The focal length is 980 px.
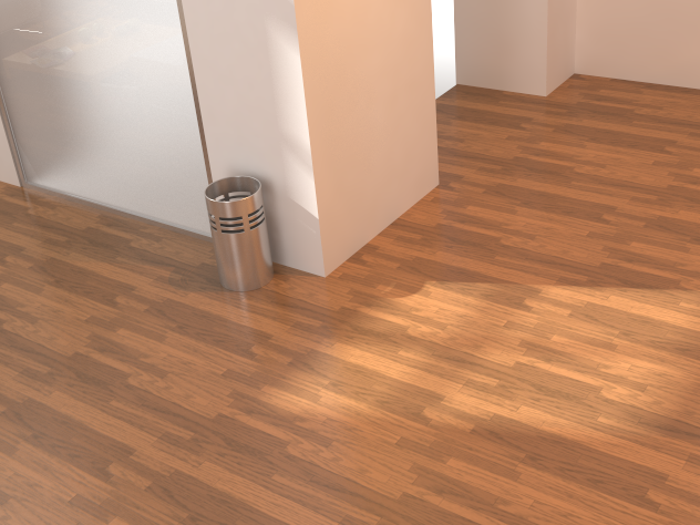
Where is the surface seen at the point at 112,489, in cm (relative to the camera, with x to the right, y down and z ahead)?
(-81, 78, 331)

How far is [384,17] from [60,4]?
155cm

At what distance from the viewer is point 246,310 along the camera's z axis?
4194mm

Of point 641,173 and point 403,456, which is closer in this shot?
point 403,456

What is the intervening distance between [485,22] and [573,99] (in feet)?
2.25

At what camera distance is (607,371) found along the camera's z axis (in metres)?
3.65

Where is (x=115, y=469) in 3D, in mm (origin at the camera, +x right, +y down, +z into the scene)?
(-821, 724, 3392)

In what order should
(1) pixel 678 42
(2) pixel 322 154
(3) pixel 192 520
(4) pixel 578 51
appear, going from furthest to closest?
(4) pixel 578 51
(1) pixel 678 42
(2) pixel 322 154
(3) pixel 192 520

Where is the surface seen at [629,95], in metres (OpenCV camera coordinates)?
(1.61, -0.96, 5.81)

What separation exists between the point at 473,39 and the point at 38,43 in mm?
2603

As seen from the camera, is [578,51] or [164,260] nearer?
[164,260]

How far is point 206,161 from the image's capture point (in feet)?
14.7

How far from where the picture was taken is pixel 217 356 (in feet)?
12.9

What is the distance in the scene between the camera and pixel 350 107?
4.23 m

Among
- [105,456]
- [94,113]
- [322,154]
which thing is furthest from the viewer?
[94,113]

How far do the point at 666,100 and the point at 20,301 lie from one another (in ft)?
12.2

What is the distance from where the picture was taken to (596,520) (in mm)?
3044

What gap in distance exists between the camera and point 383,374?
3.74 m

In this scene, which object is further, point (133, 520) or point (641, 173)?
point (641, 173)

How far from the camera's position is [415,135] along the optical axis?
4744 mm

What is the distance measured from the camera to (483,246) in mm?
4491

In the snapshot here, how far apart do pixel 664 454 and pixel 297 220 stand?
1.81 m

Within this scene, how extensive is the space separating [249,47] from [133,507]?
1.88m
